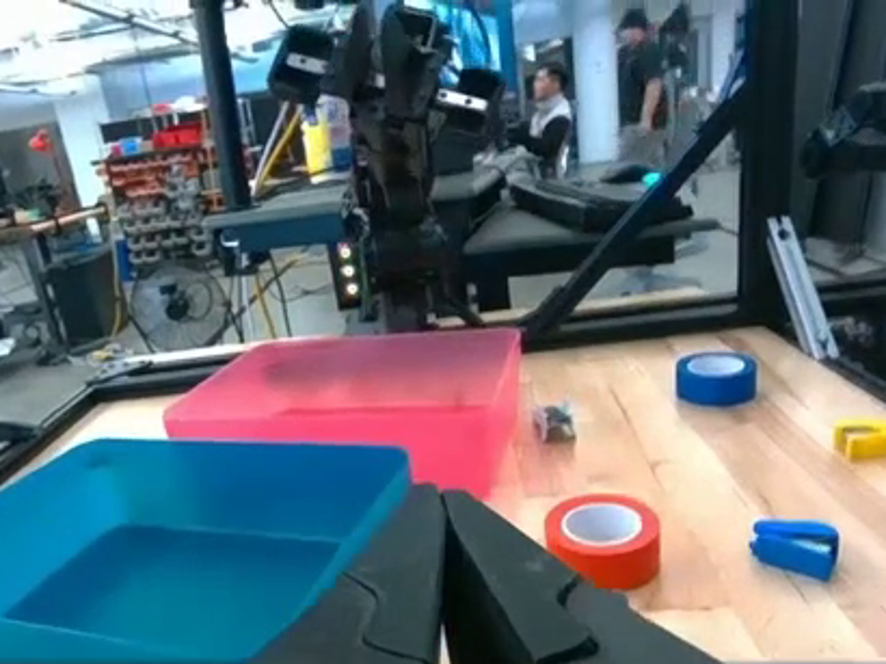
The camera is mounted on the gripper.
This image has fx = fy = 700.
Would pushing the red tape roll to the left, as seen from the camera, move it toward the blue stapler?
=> no
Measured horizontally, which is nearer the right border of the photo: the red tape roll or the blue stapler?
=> the blue stapler
